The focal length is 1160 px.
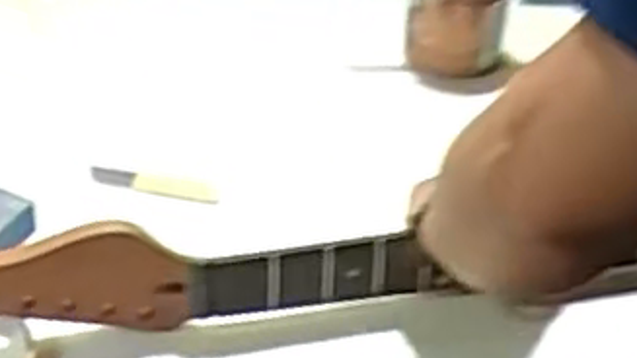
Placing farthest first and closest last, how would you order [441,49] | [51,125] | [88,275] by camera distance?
[51,125] → [441,49] → [88,275]

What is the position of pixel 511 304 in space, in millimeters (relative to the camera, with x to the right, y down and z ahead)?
(122, 80, 748)

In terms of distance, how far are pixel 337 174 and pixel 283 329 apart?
505 mm

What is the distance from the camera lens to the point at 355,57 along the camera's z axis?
1054 mm

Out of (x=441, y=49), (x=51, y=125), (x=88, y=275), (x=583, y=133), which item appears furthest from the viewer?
(x=51, y=125)

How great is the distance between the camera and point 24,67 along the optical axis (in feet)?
4.022

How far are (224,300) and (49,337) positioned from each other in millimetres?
110

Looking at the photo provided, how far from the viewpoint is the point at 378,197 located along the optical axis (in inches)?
48.79

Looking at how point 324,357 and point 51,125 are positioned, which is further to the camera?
point 51,125

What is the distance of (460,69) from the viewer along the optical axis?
102.5 cm

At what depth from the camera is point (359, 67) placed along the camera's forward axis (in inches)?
41.58

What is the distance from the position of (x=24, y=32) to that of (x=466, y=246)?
0.749 m

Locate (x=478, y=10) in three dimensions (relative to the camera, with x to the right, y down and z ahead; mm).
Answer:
(133, -141, 992)

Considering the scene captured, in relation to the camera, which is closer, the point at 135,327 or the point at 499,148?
the point at 499,148

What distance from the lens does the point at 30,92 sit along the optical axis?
1285mm

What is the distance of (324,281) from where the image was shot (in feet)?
2.429

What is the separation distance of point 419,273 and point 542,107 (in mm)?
289

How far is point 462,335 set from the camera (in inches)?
29.31

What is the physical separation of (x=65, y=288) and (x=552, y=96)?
35.6 cm

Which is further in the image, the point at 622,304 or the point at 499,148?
the point at 622,304

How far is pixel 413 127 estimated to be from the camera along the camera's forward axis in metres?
1.108

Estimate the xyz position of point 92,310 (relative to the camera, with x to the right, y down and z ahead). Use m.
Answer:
(-0.139, 0.081, 0.705)

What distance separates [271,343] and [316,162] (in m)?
0.505
